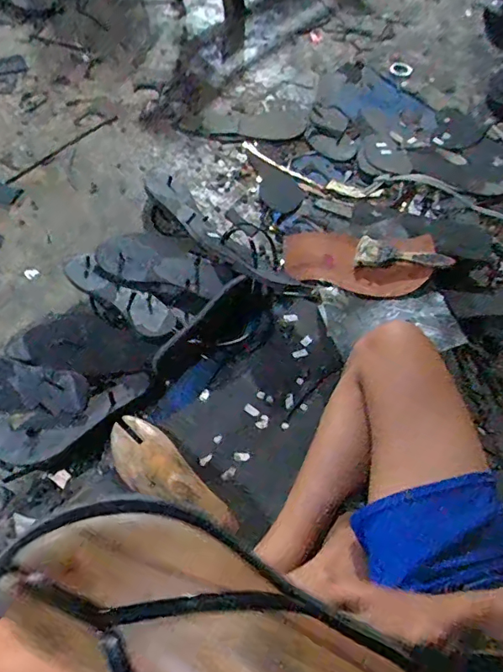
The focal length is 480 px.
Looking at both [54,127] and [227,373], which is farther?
[54,127]

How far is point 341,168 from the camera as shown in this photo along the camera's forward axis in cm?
102.4

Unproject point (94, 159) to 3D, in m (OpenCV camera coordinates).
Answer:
(-0.352, -0.395, 1.079)

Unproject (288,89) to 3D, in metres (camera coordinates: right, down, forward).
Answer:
(0.091, -0.609, 1.190)

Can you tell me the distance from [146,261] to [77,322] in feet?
0.505

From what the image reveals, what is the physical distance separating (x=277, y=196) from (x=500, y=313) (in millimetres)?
482

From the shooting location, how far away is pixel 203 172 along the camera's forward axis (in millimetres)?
1053

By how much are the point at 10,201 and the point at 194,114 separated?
506 millimetres

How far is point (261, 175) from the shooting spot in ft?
3.385

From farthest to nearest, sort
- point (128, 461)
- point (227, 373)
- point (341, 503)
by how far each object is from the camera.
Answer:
point (227, 373)
point (128, 461)
point (341, 503)

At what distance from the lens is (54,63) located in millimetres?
1329

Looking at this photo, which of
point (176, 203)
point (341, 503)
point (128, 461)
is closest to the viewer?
point (341, 503)

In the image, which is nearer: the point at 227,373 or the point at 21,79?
the point at 227,373

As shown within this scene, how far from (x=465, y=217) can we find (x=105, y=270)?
2.263ft

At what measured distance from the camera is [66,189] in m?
1.030

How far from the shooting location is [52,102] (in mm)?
1181

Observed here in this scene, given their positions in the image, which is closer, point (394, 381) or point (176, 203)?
point (394, 381)

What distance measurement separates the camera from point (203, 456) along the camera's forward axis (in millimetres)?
724

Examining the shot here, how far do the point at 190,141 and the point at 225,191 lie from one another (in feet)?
0.607

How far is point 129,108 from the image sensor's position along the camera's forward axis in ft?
4.046

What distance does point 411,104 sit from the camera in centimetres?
112.9

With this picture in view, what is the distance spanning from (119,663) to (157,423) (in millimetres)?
535

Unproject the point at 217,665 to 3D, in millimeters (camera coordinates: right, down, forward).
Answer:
(-15, 148, 217)
